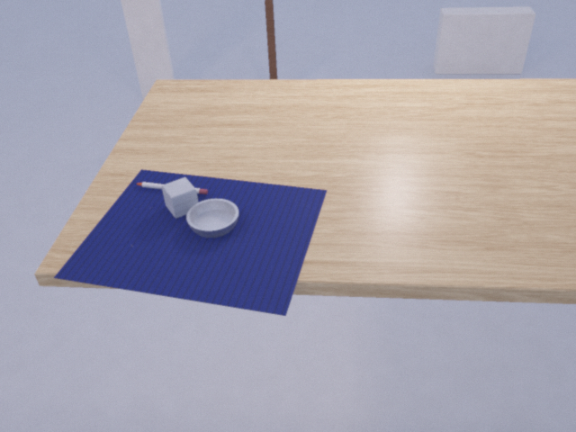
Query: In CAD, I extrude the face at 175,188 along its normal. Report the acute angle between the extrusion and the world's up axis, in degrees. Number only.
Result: 0
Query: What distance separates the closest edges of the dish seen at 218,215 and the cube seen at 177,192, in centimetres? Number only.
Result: 0.7
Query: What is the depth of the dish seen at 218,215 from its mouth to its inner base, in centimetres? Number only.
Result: 1.6
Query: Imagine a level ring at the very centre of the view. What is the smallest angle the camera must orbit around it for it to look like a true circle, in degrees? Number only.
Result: 52
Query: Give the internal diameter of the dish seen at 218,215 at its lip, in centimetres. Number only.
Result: 7.2
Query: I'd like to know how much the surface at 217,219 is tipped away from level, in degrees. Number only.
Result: 0
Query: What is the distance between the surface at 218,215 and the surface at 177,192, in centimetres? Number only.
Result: 7.4
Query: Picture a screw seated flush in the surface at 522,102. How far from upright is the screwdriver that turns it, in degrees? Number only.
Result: 0
